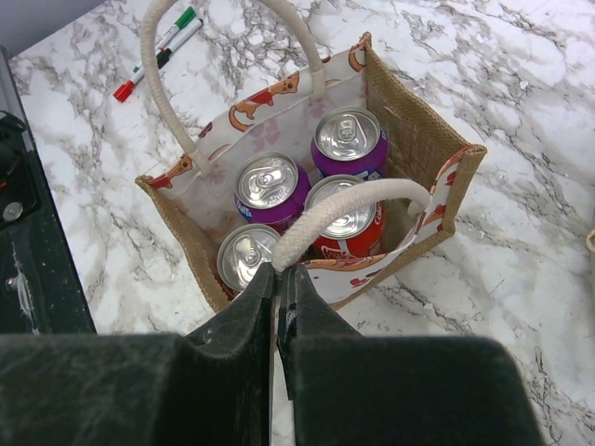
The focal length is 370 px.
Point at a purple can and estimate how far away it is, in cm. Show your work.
Position in the image: (271, 183)
Opposite edges: (237, 177), (304, 201)
Span in pixels = √((304 - 237)² + (201 - 177)²) = 71 px
Physical span ≈ 6.2 cm
Depth = focal length × physical span / span in pixels = 370 × 6.2 / 71 = 32.3 cm
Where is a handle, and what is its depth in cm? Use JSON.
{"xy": [314, 220], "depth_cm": 13.5}
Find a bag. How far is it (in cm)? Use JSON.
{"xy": [277, 120], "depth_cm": 31.3}
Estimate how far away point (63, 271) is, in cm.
44.3
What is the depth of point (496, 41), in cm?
44.5
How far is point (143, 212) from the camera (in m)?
0.453
